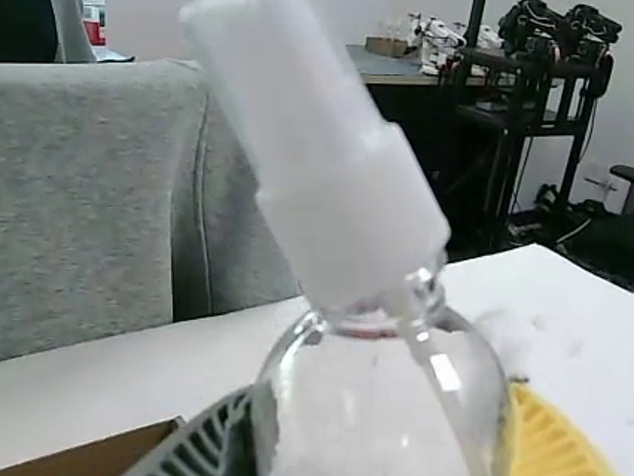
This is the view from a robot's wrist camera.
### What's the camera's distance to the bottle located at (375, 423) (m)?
0.139 meters

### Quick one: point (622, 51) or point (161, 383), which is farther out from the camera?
point (622, 51)

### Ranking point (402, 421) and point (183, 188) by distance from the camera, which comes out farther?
point (183, 188)

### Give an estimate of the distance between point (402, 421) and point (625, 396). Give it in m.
0.443 meters

